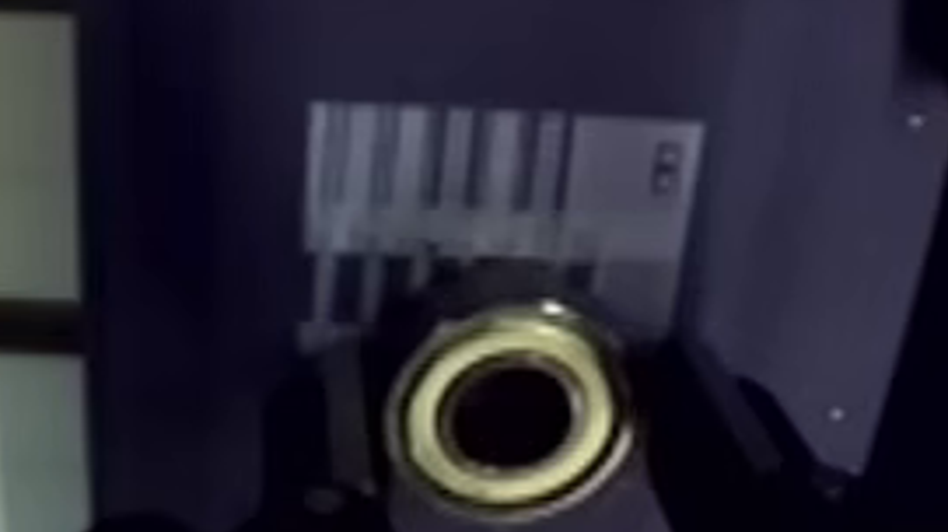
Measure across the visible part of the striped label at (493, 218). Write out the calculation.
Physical size: about 5.0 cm
Endpoints: (306, 218), (687, 218)
Size in pixels = 687 - 306 = 381 px
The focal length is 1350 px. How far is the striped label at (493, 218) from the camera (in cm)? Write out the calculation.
Depth = focal length * physical size / size in pixels = 1350 * 5.0 / 381 = 17.7 cm
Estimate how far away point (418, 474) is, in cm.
17.4
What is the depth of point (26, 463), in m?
0.196
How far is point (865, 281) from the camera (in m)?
0.174
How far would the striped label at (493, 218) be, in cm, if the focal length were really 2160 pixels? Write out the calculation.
Depth = focal length * physical size / size in pixels = 2160 * 5.0 / 381 = 28.3 cm
